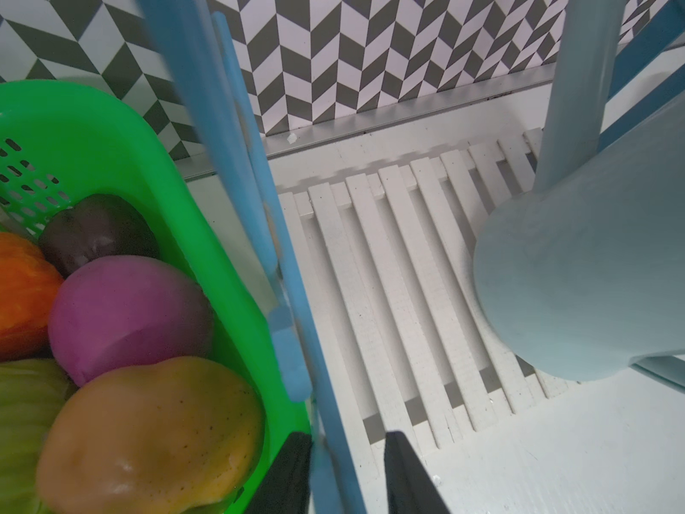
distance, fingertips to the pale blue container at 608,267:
172 mm.
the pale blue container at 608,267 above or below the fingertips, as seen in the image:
Above.
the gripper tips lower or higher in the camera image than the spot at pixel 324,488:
Higher.
